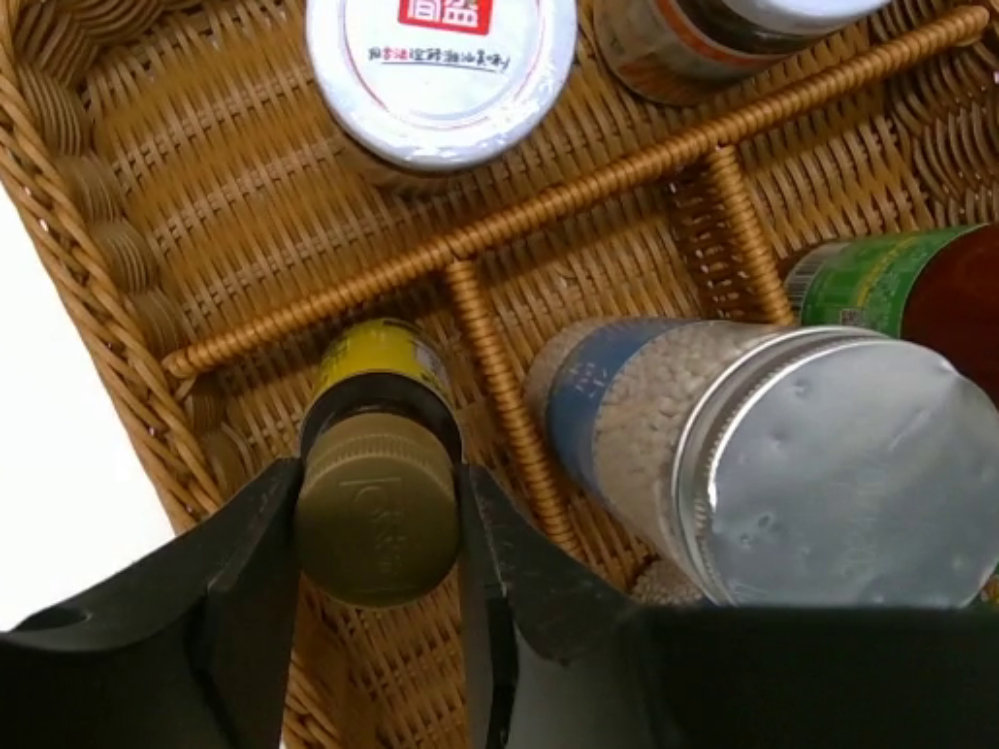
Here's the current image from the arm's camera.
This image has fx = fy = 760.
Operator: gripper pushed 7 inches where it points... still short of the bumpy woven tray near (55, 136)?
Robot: no
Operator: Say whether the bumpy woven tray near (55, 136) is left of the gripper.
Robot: yes
